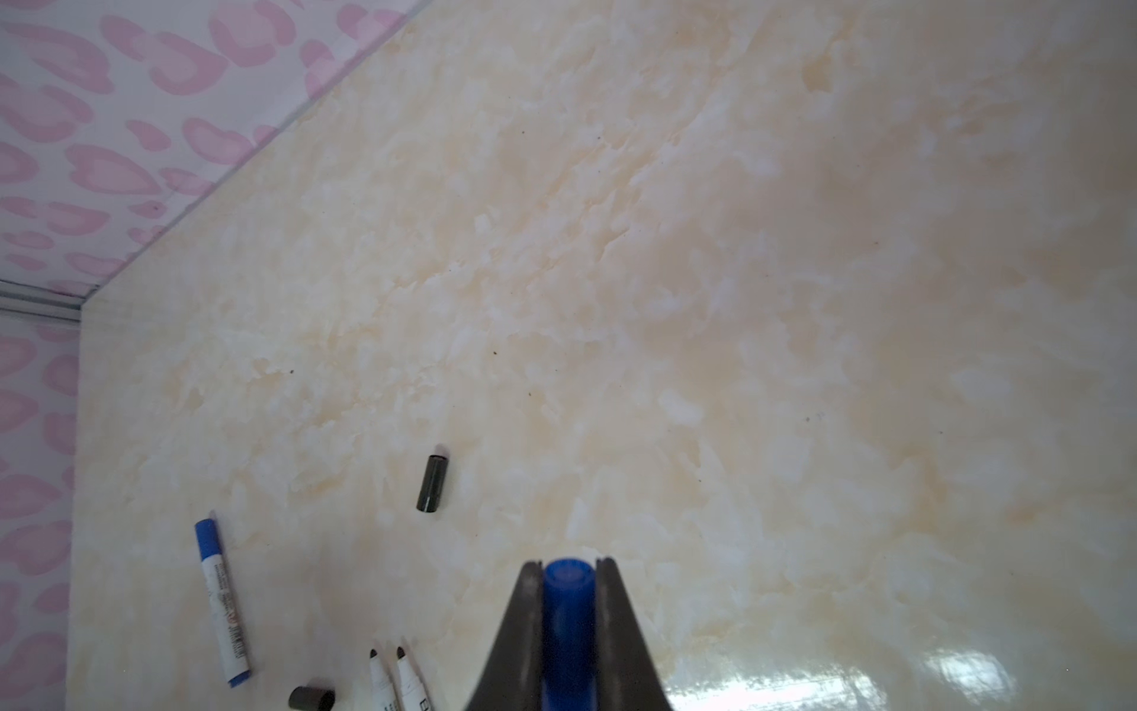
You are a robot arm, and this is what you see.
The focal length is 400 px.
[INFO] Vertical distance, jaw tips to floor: 14.1 cm.
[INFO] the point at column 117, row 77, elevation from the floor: 9.3 cm.
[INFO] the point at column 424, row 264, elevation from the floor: 0.0 cm.
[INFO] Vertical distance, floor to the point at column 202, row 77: 5.3 cm.
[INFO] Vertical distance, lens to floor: 23.4 cm.
